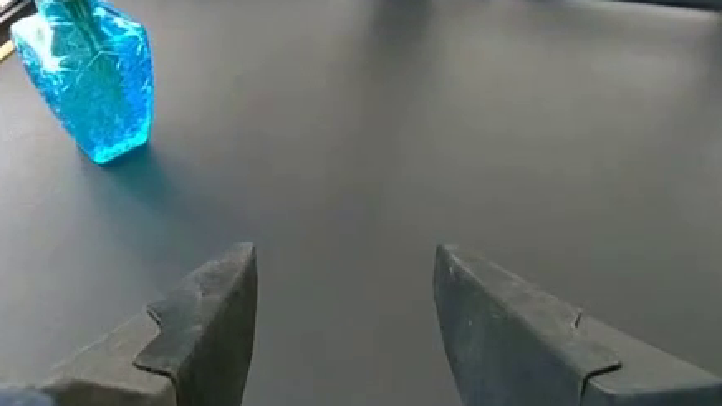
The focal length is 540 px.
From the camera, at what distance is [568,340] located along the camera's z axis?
7.1cm

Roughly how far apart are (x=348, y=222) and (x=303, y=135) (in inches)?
3.83

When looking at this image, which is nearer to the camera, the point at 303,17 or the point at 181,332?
the point at 181,332

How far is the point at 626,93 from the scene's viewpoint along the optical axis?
1.556ft

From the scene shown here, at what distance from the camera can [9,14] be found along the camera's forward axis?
19.86 inches

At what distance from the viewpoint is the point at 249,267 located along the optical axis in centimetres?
9.1

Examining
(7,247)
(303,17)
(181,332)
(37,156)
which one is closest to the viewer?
(181,332)

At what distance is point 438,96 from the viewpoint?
45.6 cm

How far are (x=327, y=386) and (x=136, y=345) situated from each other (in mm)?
220

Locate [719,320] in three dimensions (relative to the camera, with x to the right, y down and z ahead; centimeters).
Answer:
(19.4, 6.4, 31.6)

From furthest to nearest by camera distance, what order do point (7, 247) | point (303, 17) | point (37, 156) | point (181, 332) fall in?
point (303, 17) > point (37, 156) > point (7, 247) > point (181, 332)

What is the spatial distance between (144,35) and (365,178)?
0.178 m

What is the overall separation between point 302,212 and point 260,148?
0.245 feet

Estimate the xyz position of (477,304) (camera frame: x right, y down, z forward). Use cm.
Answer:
(1.8, 1.6, 8.8)

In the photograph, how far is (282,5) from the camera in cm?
56.6

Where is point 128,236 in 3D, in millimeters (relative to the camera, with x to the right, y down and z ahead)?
(-148, 21, 328)

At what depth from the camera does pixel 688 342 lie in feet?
0.999

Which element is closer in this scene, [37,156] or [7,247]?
[7,247]

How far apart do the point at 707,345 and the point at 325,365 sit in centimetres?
20.2

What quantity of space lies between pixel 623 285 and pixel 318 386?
18.7 cm

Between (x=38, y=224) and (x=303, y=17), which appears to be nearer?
(x=38, y=224)

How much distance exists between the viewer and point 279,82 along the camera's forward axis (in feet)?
1.511

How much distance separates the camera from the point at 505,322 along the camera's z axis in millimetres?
80
